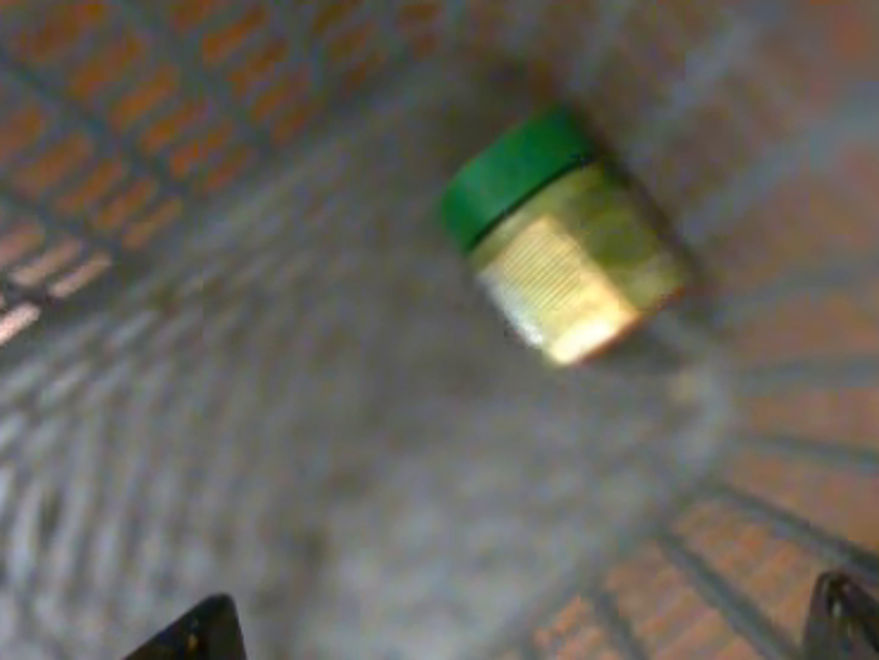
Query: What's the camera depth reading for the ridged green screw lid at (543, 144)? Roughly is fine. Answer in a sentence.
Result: The camera is 11 inches from the ridged green screw lid at (543, 144).
